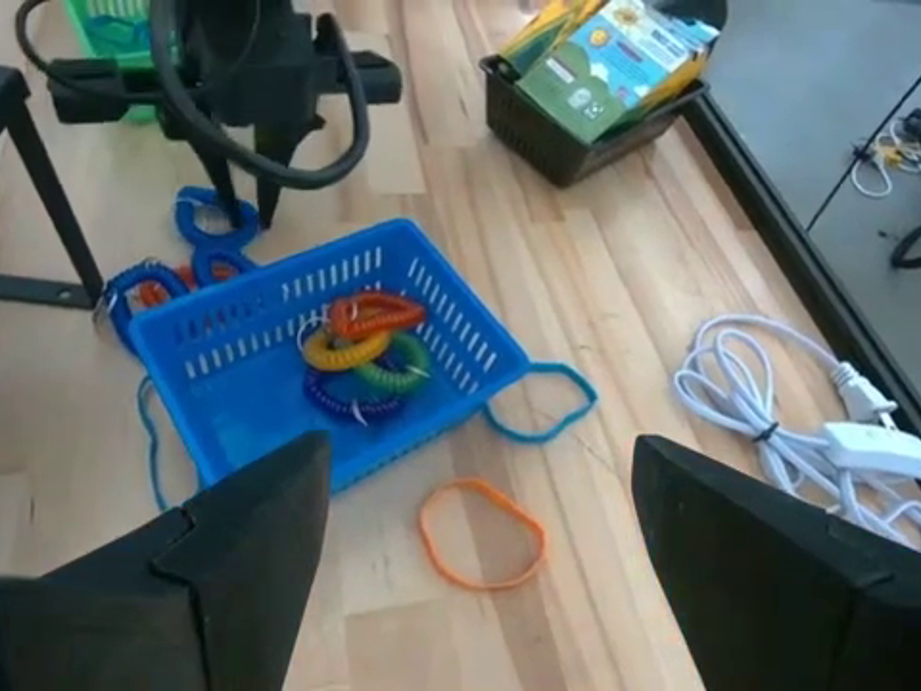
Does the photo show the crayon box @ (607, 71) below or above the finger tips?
In the photo, the crayon box @ (607, 71) is above the finger tips.
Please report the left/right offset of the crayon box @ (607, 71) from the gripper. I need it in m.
0.105 metres to the right to line up with the crayon box @ (607, 71).
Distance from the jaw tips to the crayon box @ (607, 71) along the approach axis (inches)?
The crayon box @ (607, 71): 14.5 inches.
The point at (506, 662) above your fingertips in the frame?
No.
